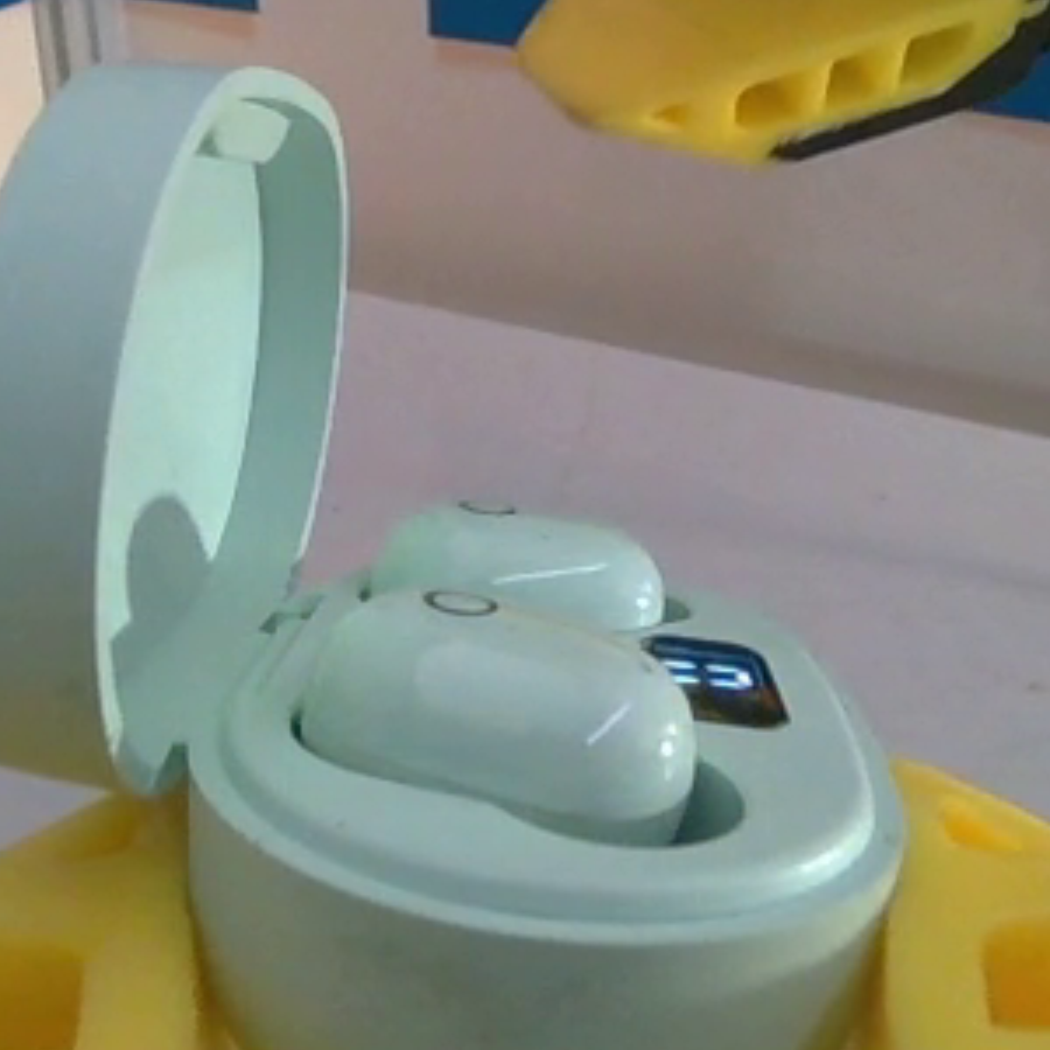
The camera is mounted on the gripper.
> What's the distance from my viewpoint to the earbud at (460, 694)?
approximately 7.0 cm
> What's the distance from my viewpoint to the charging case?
approximately 6.0 cm
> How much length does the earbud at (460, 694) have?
approximately 2.0 cm
